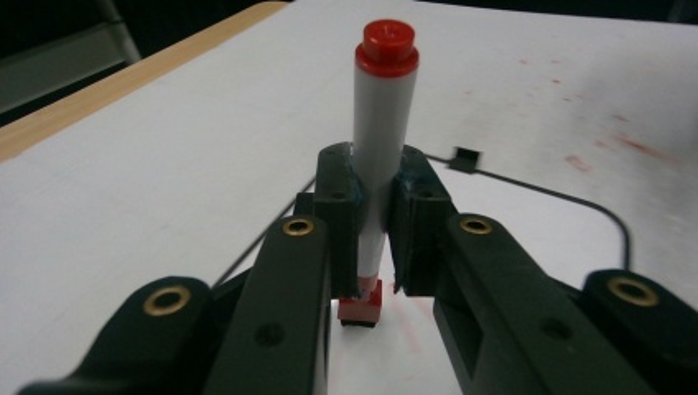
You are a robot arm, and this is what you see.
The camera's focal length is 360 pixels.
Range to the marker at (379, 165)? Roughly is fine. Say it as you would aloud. ninety millimetres
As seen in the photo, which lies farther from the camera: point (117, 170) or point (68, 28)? point (68, 28)
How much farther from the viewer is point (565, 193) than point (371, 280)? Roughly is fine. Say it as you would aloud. seventy-five millimetres
